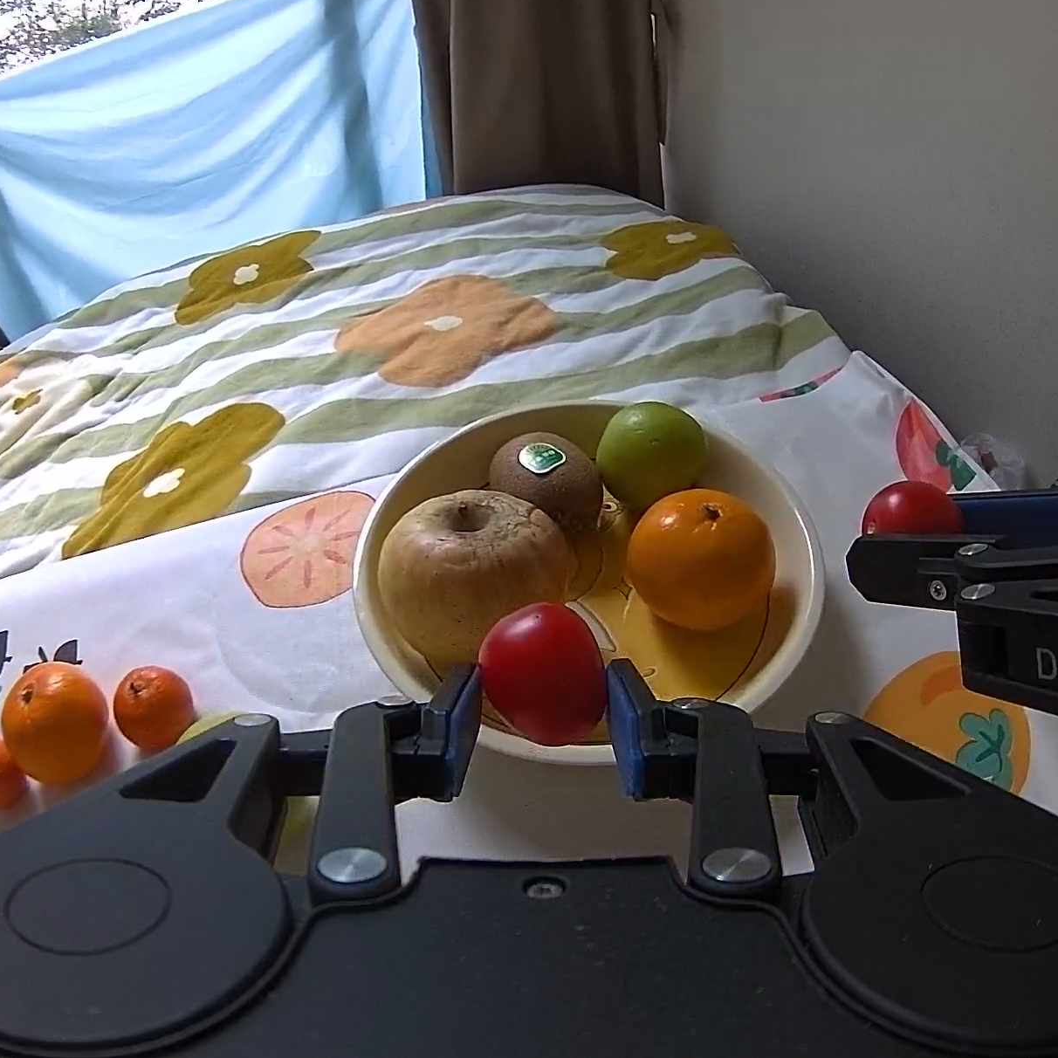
- Is the large orange located at (698,560) thinner than 0.11 m across? Answer yes or no.
- Yes.
- Going from the green apple located at (650,455) to the large orange located at (698,560), what are the camera-frame left/right, up/down and forward/back distances? (in m)
- 0.01 m to the right; 0.05 m down; 0.05 m back.
